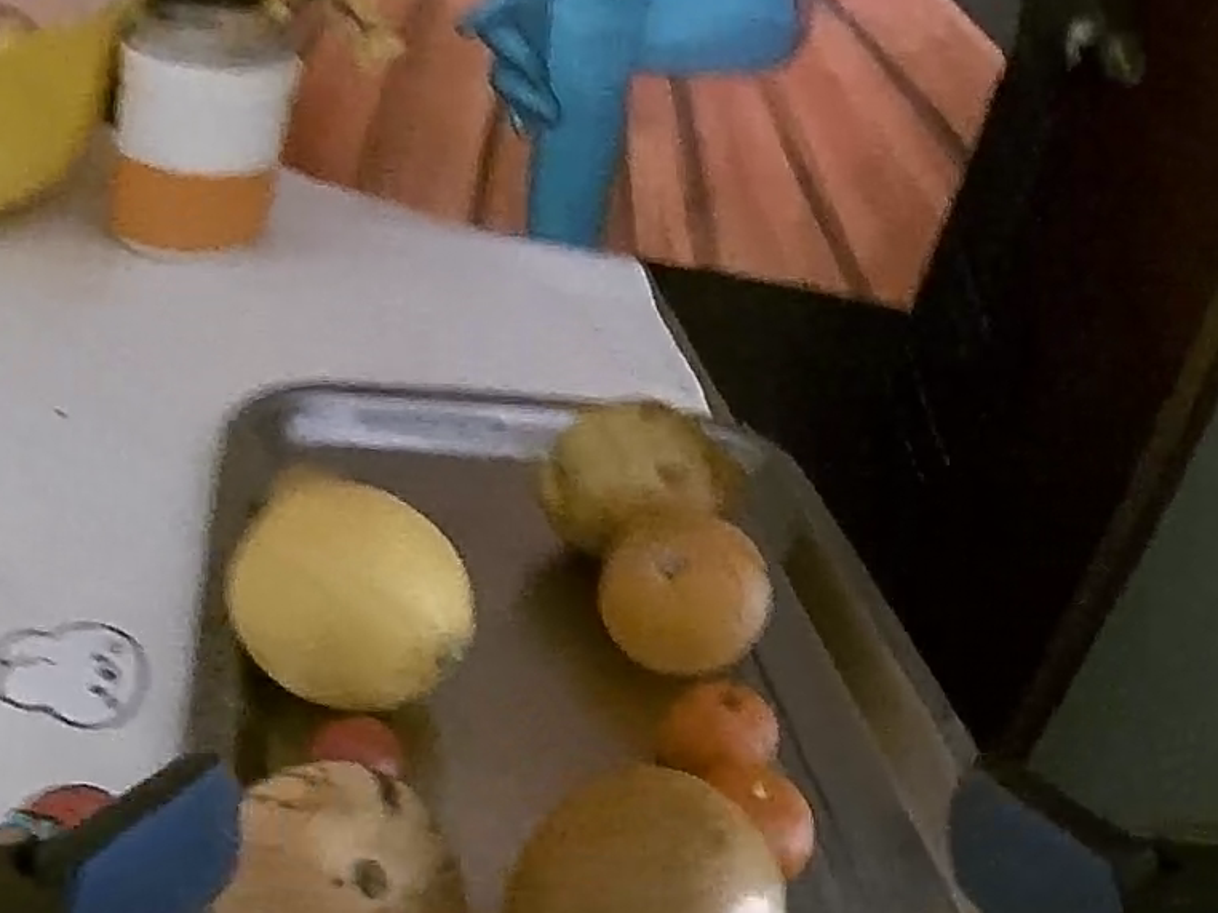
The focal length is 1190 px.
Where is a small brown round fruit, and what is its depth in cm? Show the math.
Position in the image: (686, 587)
Edges: (598, 598), (771, 598)
Apparent size = 771 - 598 = 173 px
Real size: about 4.9 cm
Depth = focal length * real size / apparent size = 1190 * 4.9 / 173 = 33.7 cm
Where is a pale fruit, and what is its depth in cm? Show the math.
Position in the image: (349, 595)
Edges: (256, 518), (440, 678)
Apparent size = sqrt((440 - 256)^2 + (678 - 518)^2) = 244 px
Real size: about 6.1 cm
Depth = focal length * real size / apparent size = 1190 * 6.1 / 244 = 29.8 cm
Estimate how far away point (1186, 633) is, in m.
0.832
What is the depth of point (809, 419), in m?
1.079
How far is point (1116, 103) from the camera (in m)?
0.926
